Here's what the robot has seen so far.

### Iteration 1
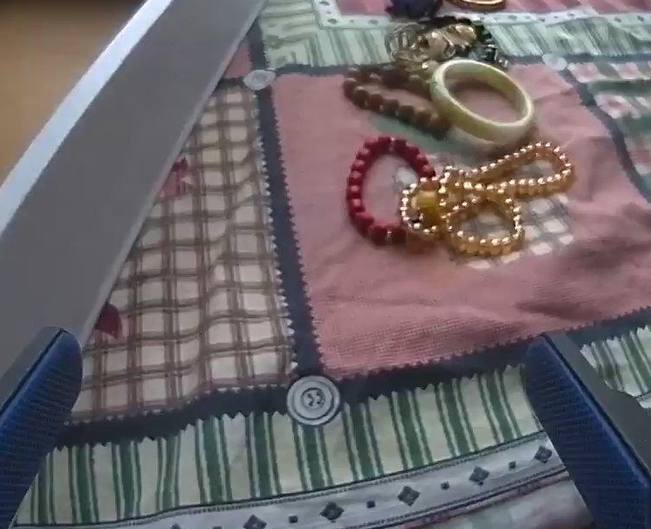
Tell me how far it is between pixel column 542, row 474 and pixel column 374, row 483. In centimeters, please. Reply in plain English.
Going straight from pixel column 542, row 474 to pixel column 374, row 483 covers 7.7 cm.
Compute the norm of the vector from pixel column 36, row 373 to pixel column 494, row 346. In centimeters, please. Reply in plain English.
From pixel column 36, row 373 to pixel column 494, row 346 it is 20.9 cm.

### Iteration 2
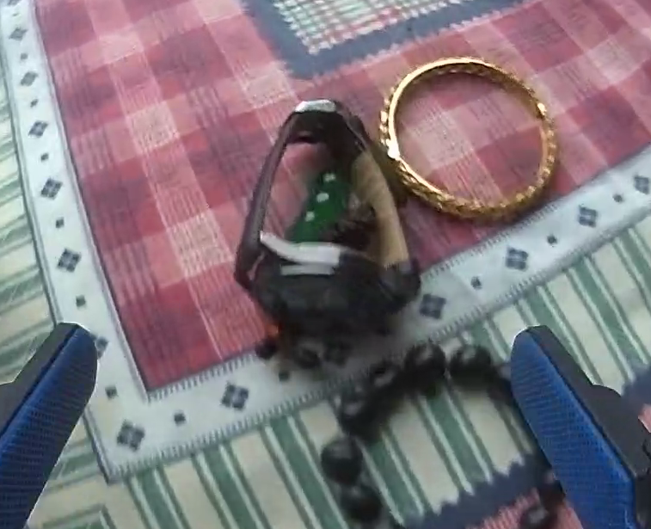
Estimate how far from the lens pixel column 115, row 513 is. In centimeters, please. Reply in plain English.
The distance from the camera to pixel column 115, row 513 comes out to 14.0 cm.

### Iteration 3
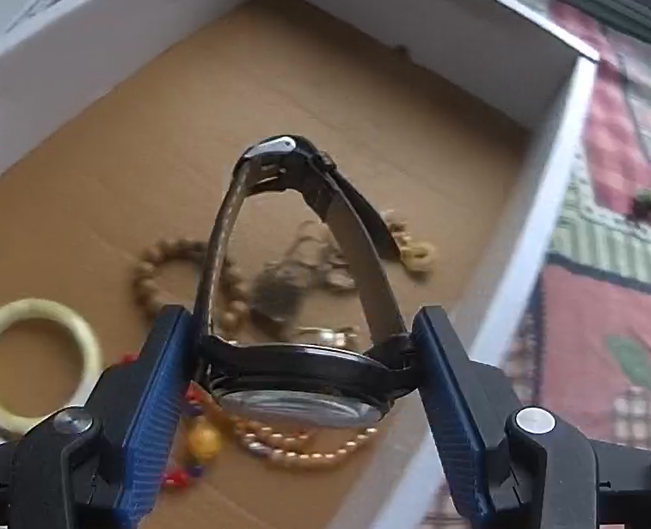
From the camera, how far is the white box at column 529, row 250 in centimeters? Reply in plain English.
The z-distance from the camera to the white box at column 529, row 250 is 25.2 cm.

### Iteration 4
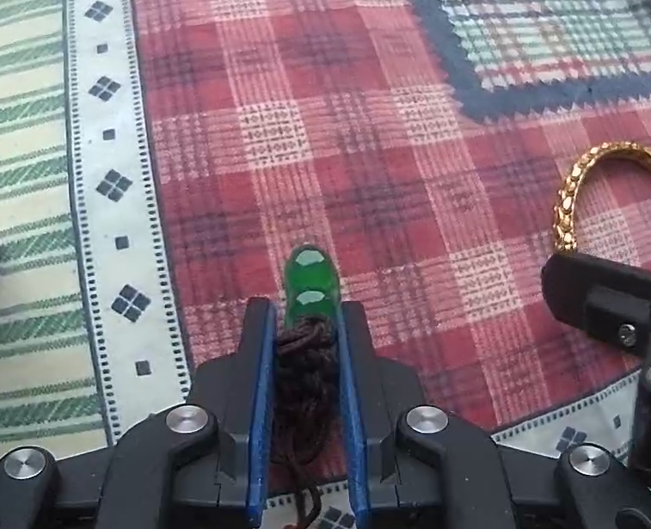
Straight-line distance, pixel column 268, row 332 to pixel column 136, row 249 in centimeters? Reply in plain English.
The 3D distance between pixel column 268, row 332 and pixel column 136, row 249 comes to 4.6 cm.
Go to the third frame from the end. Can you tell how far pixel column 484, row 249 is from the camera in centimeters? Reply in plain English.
The estimated depth of pixel column 484, row 249 from the camera is 16.8 cm.
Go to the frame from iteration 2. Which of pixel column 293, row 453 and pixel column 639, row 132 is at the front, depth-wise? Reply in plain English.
Comparing pixel column 293, row 453 with pixel column 639, row 132, the nearer to the camera is pixel column 293, row 453.
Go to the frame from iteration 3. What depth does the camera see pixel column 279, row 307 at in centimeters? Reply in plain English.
The distance from the camera to pixel column 279, row 307 is 30.4 cm.
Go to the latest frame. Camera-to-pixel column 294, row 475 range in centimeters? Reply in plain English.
Pixel column 294, row 475 is at a depth of 11.9 cm.
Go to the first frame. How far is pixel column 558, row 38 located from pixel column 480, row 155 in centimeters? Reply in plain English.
Pixel column 480, row 155 lies at a distance from pixel column 558, row 38 of about 18.0 cm.
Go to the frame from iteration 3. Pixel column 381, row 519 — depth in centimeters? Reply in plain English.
Looking through the camera, pixel column 381, row 519 is about 17.6 cm away.
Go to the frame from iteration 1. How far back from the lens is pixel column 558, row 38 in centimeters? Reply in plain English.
From where the picture was taken, pixel column 558, row 38 is about 40.2 cm away.
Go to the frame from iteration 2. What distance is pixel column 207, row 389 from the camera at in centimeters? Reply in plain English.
The distance from the camera to pixel column 207, row 389 is 15.5 cm.
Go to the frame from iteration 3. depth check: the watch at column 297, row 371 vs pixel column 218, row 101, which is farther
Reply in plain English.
Of the watch at column 297, row 371 and pixel column 218, row 101, the more distant from the viewpoint is pixel column 218, row 101.
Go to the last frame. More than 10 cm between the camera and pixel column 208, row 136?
Yes
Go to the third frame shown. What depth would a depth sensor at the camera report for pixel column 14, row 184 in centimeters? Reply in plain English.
The distance between the lens and pixel column 14, row 184 is 30.4 cm.
